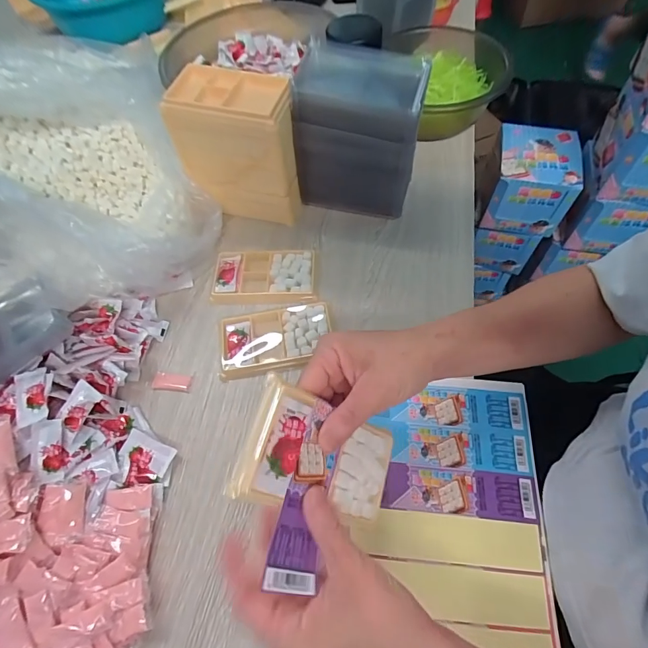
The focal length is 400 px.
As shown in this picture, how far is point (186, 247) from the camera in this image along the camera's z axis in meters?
0.502

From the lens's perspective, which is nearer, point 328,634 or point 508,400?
point 328,634

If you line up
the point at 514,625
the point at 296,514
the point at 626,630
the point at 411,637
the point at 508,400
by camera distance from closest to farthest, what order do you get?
the point at 411,637 < the point at 296,514 < the point at 626,630 < the point at 514,625 < the point at 508,400

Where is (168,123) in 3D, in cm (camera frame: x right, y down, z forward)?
(-18.1, -23.4, 46.5)

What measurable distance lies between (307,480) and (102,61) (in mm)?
731

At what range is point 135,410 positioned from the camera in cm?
42.7

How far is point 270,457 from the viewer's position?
246 mm

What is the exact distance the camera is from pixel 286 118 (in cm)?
47.5

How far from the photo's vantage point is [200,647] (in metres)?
0.326

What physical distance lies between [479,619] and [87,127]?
0.766m

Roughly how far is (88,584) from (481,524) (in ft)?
1.110

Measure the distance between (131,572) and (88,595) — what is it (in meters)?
0.034

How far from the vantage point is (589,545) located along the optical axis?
1.042 ft

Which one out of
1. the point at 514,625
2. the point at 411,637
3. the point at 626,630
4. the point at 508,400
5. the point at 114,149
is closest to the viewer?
the point at 411,637

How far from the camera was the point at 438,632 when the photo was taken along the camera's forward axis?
225 millimetres

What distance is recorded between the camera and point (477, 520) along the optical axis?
1.171 ft

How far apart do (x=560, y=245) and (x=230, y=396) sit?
77.4 cm

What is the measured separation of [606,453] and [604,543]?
7.7cm

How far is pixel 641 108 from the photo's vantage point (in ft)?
2.014

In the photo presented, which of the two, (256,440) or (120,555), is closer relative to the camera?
(256,440)

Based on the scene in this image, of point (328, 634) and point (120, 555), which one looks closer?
point (328, 634)

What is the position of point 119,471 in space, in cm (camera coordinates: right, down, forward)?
(-20.0, 14.4, 38.8)

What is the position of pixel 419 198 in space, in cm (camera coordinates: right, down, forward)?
(13.5, -17.7, 56.2)
